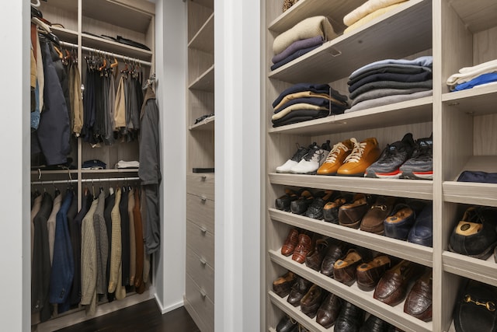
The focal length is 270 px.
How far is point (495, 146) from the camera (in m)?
0.931
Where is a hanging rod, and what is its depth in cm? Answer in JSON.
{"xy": [86, 180], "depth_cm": 209.1}
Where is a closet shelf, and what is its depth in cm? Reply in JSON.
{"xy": [364, 118], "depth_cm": 104.6}
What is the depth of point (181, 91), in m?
2.233
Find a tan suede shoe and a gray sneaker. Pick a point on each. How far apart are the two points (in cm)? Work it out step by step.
Tan suede shoe: at (360, 158), depth ~ 111.6 cm
Gray sneaker: at (392, 159), depth ~ 101.9 cm
Difference across the image ~ 7.9 cm
Depth difference = 111.6 - 101.9 = 9.7 cm
Distance = sqrt(difference across the image**2 + depth difference**2) = sqrt(7.9**2 + 9.7**2) = 12.5 cm
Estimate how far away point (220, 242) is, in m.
1.296
